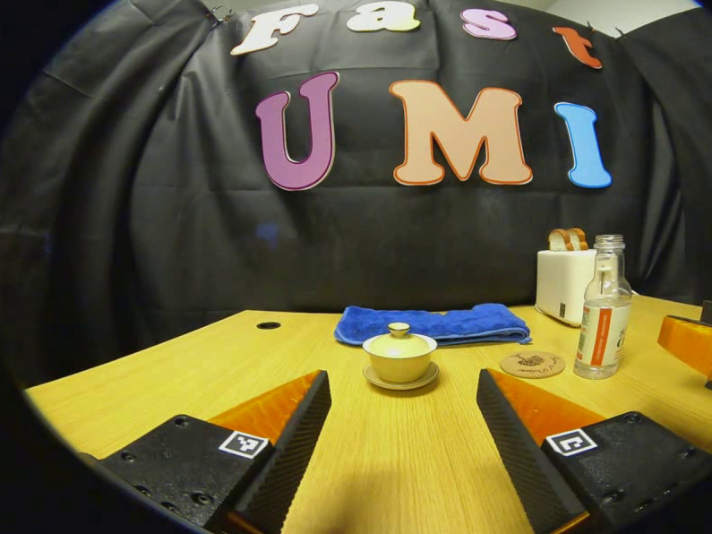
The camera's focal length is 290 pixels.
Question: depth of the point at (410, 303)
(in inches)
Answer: 26.5 in

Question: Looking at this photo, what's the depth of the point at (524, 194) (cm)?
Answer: 57.6 cm

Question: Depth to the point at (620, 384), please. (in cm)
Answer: 19.5 cm

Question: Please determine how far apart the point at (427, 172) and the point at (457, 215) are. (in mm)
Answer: 132 mm

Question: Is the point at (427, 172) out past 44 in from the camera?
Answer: no

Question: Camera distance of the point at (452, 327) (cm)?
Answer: 42.4 cm

